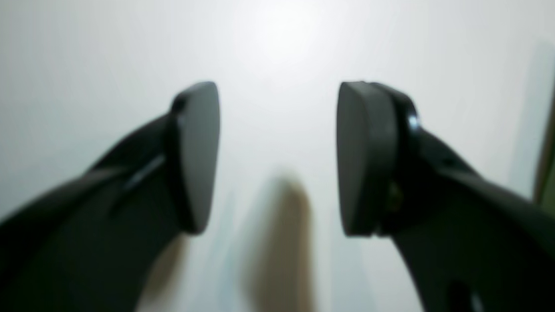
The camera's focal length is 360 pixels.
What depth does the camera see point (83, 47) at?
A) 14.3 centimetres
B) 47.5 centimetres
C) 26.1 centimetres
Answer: A
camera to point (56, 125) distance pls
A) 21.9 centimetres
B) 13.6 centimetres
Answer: B
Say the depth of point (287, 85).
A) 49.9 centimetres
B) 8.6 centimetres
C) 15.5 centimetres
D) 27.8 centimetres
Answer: C
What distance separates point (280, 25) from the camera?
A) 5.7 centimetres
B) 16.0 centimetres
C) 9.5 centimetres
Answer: B
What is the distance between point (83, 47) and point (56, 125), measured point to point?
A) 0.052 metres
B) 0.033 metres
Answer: B
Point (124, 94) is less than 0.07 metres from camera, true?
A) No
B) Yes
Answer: A
